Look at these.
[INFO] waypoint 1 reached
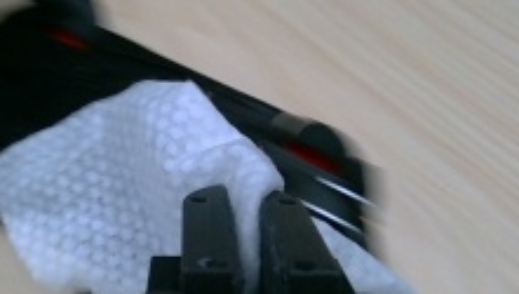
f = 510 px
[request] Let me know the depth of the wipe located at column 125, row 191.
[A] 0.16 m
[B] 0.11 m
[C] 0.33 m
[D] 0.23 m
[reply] [B] 0.11 m
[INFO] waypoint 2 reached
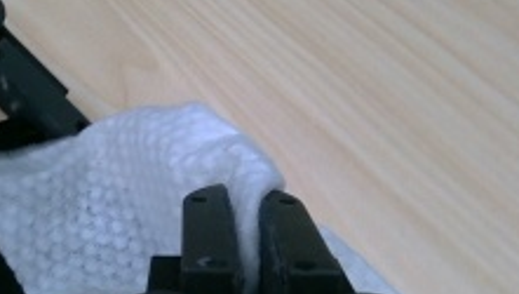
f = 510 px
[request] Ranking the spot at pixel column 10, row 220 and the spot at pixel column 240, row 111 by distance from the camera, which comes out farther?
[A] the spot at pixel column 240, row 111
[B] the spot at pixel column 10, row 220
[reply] [A] the spot at pixel column 240, row 111
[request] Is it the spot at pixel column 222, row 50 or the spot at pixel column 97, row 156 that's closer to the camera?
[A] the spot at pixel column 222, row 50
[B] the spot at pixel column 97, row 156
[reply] [B] the spot at pixel column 97, row 156
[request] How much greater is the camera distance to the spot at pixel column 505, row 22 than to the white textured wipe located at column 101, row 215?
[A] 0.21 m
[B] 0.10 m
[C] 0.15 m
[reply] [C] 0.15 m
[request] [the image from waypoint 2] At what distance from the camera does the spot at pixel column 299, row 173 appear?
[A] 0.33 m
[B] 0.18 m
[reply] [B] 0.18 m
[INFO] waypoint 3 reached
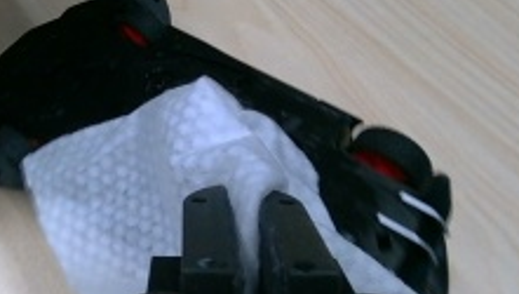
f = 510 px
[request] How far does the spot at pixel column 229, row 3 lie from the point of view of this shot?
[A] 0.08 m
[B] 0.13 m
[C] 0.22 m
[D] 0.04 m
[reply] [C] 0.22 m
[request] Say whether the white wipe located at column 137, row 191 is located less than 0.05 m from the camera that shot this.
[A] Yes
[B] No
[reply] [B] No
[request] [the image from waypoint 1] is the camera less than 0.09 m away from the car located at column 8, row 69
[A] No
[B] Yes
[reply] [A] No
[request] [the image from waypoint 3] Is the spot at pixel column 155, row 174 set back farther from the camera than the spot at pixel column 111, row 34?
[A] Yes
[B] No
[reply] [B] No
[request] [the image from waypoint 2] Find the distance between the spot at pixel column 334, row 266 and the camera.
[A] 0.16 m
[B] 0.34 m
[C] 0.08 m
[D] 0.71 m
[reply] [C] 0.08 m
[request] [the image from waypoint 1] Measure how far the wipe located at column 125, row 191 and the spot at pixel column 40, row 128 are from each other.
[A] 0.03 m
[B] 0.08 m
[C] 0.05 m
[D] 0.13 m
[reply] [C] 0.05 m
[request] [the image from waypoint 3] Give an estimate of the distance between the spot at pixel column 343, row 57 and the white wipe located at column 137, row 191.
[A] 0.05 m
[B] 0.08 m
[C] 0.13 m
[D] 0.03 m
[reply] [C] 0.13 m
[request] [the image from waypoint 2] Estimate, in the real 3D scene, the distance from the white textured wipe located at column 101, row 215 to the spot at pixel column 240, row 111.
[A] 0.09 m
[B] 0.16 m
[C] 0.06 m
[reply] [A] 0.09 m
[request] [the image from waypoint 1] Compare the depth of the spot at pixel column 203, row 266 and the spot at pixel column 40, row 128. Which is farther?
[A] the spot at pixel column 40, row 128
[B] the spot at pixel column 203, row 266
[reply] [A] the spot at pixel column 40, row 128
